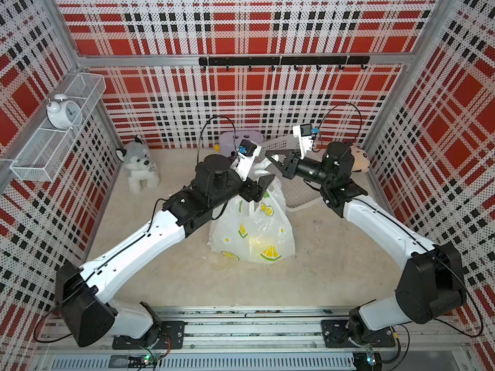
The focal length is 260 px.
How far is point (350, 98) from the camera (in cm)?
106.8
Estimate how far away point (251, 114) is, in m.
1.143
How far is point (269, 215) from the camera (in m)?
0.825
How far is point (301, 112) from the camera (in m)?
1.141
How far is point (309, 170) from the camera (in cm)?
67.6
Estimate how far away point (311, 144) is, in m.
0.683
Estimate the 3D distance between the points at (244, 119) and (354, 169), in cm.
52.4
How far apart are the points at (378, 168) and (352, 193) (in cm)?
70.3
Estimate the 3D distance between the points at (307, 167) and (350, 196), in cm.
13.1
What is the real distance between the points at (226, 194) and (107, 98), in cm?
77.1
